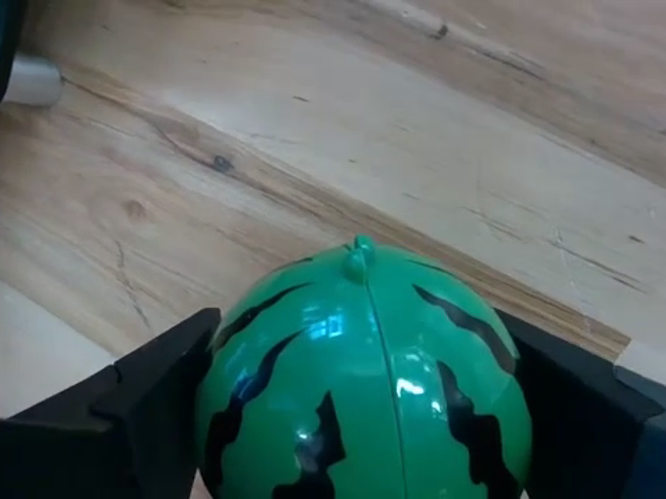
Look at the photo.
> Tell me the distance from the viewpoint to the dark-striped green ball near (362, 366).
around 6.6 cm
> What distance separates the dark-striped green ball near (362, 366) from the surface at (192, 423)?
around 3.8 cm
> Could you estimate how far the surface at (425, 93) is from the camera?
around 10.3 cm
